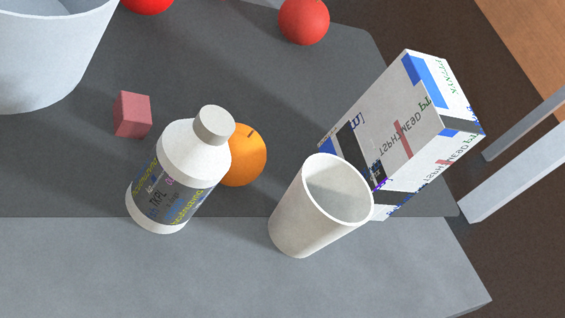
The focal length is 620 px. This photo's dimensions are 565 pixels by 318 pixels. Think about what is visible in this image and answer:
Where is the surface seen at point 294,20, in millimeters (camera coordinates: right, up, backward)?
(14, 172, -767)

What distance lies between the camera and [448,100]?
1.925 ft

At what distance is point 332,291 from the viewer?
592 millimetres

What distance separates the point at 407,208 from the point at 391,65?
7.52 inches

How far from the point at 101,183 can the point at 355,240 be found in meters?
0.271

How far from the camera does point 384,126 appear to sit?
2.031 feet

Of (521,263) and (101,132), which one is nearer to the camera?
(101,132)

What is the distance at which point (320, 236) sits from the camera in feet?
1.810

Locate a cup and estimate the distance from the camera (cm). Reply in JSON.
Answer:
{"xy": [332, 194], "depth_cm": 60.0}

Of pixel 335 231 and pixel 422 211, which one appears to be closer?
pixel 335 231

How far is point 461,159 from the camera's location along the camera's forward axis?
2431 millimetres

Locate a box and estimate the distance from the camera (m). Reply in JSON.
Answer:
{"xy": [405, 130], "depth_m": 0.594}

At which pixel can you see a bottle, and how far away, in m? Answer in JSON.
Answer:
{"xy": [181, 170], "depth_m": 0.468}

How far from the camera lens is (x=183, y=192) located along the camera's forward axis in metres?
0.484

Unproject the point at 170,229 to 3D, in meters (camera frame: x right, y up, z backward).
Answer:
(-0.096, -0.060, -0.527)

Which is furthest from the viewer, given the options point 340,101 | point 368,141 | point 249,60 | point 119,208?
point 340,101

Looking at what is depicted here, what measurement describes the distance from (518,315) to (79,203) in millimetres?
1865

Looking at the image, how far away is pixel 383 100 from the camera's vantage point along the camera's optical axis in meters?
0.624

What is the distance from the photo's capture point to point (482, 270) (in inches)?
81.78

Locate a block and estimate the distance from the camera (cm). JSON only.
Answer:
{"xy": [132, 115], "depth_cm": 55.6}

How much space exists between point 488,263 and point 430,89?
5.563 feet
